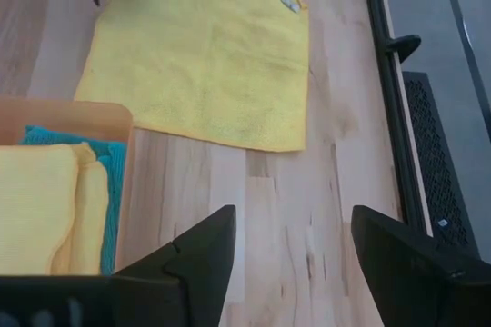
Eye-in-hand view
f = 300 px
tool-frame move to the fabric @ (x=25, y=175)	9.7 inches to the left; 2.2 inches down; 6.5 inches forward.
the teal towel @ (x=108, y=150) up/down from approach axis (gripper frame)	1.6 inches down.
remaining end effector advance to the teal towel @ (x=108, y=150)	7.9 inches.
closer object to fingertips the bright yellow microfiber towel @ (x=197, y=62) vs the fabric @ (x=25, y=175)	The fabric.
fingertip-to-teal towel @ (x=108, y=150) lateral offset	7.0 inches to the left.
